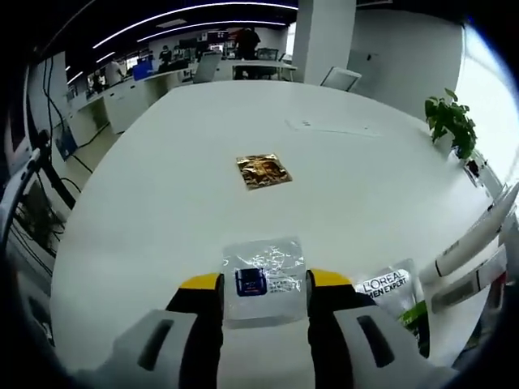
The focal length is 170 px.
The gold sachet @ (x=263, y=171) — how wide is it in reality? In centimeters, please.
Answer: 6.4 cm.
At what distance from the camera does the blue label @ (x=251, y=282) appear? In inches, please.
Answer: 4.0 in.
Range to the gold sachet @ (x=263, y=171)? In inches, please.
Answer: 9.6 in.
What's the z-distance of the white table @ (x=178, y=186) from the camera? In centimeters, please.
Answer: 21.5 cm.
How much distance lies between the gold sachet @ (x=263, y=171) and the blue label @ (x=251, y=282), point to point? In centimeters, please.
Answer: 16.9 cm.
